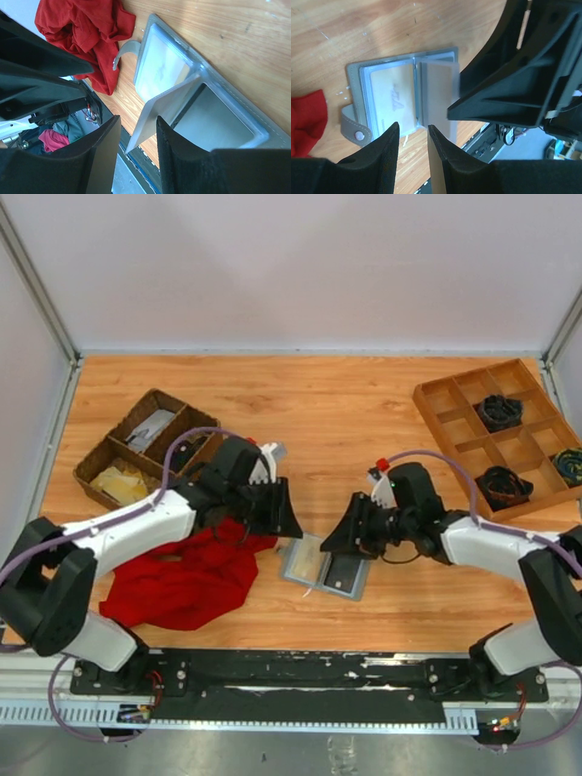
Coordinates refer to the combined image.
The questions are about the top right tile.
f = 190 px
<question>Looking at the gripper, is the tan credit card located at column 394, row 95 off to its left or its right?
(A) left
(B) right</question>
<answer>(A)</answer>
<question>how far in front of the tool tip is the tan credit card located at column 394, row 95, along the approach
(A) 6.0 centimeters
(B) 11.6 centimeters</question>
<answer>(A)</answer>
